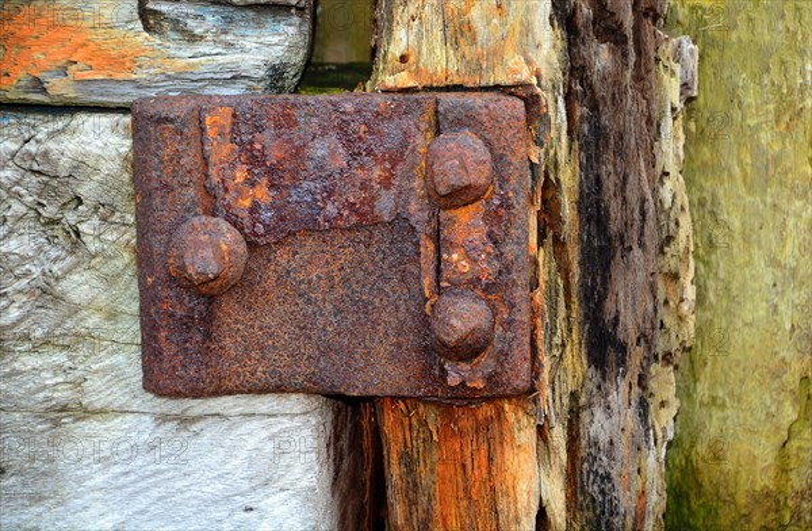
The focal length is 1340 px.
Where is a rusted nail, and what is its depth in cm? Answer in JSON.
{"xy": [207, 255], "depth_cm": 67.3}
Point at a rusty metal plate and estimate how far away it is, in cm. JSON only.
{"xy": [333, 245], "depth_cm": 69.4}
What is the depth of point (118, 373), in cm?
74.0
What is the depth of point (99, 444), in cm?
74.1
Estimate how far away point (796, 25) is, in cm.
81.5
